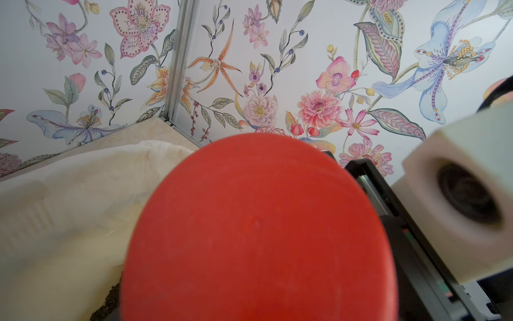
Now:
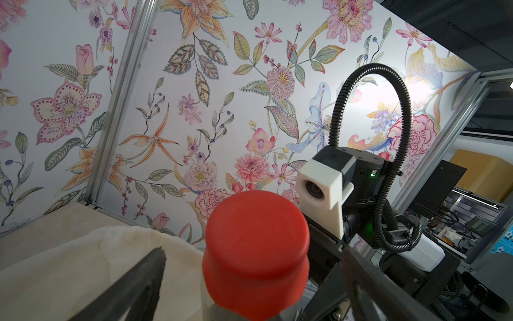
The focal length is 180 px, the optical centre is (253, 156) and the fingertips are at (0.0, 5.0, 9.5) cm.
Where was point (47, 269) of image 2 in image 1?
[102, 165]
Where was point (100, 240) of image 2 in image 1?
[148, 151]
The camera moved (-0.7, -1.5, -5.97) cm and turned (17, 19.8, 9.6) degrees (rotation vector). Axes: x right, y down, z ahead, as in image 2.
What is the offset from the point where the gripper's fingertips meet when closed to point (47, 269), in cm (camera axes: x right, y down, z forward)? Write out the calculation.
In image 1: (102, 165)
Lens distortion: small
Corrected for the turn = (102, 165) rotated by (-17, -19.8, -9.6) degrees = (-77, 295)
Parallax in x = -77 − 47 = -124 px
Pixels from centre = -77 − 253 = -330 px
Depth = (focal length × move right − pixels from centre × move ahead) / parallax = (180 × (-0.7) − (-330) × (-5.97)) / (-124) = (-126 − 1970.1) / (-124) = -2096.1 / (-124) = 16.9 cm
Right of the camera ≈ -19.4 cm
Down from the camera ≈ 9.9 cm
From the fingertips = (right, down, depth) − fingertips = (-19.4, 9.9, 16.9) − (0.0, 5.0, 9.5) = (-19.4, 4.9, 7.4) cm
Between the fingers? no
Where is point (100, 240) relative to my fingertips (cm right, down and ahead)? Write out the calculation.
In image 1: (148, 151)
Lens distortion: small
Corrected for the turn = (148, 151) rotated by (-17, -19.8, -9.6) degrees = (32, 247)
Parallax in x = 32 − 100 = -68 px
Pixels from centre = 32 − 253 = -221 px
Depth = (focal length × move right − pixels from centre × move ahead) / parallax = (180 × (-0.7) − (-221) × (-5.97)) / (-68) = (-126 − 1319.37) / (-68) = -1445.37 / (-68) = 21.3 cm
Right of the camera ≈ -18.2 cm
Down from the camera ≈ 9.3 cm
From the fingertips = (right, down, depth) − fingertips = (-18.2, 9.3, 21.3) − (0.0, 5.0, 9.5) = (-18.2, 4.3, 11.8) cm
Between the fingers? no
